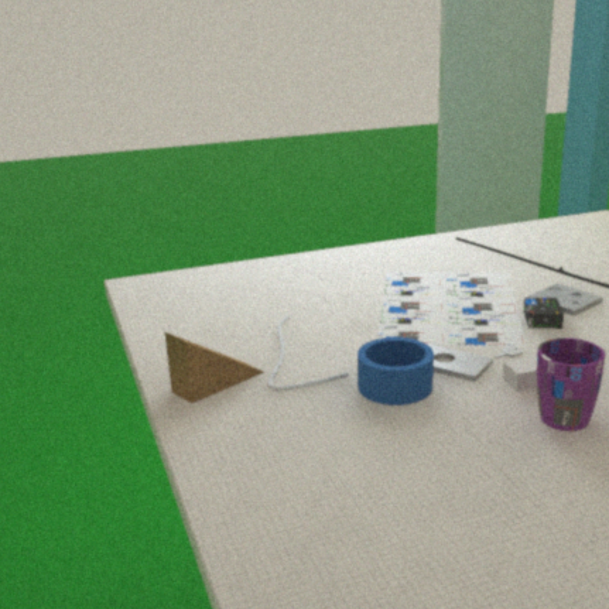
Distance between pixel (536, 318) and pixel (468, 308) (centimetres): 12.0
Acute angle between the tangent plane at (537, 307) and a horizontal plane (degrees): 1
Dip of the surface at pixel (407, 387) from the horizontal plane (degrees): 90
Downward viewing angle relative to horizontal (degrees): 22
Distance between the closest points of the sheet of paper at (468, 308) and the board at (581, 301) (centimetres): 1.9
